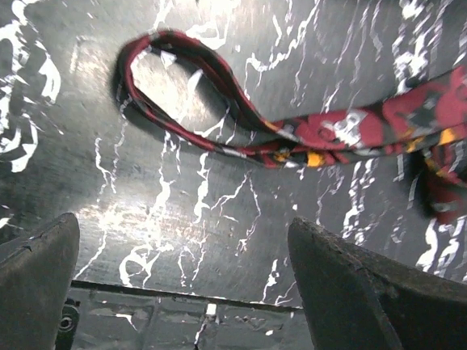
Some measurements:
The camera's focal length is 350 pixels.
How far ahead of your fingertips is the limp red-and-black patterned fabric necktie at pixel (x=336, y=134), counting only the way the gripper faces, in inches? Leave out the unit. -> 6
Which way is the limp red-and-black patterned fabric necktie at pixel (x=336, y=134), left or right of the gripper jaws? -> right
